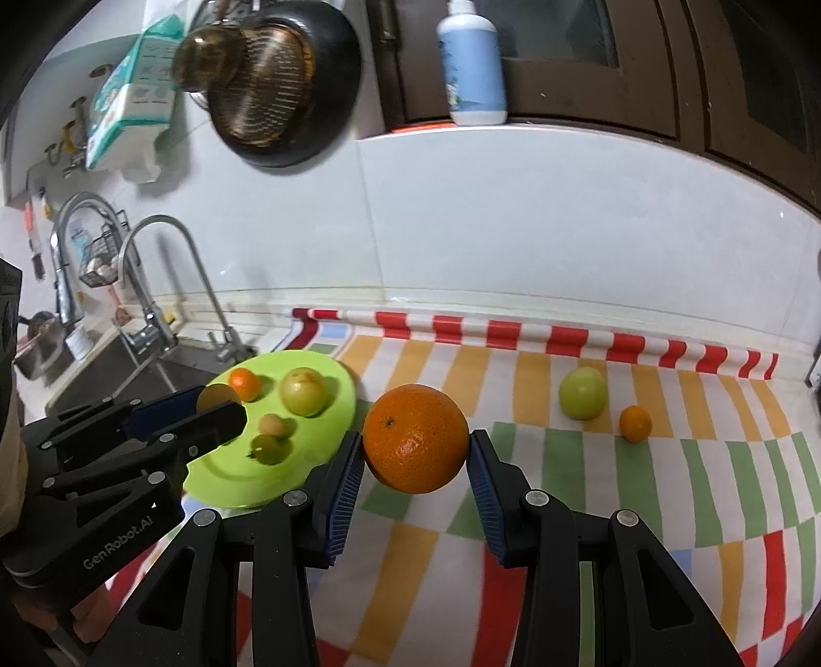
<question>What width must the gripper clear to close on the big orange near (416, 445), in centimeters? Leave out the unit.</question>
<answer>4</answer>
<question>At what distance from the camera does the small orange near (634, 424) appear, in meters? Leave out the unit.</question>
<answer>0.22</answer>
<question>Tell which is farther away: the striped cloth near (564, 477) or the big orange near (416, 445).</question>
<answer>striped cloth</answer>
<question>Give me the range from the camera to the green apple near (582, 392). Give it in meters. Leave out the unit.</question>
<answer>0.25</answer>
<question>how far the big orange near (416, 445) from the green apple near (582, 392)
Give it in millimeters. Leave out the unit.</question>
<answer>211</answer>
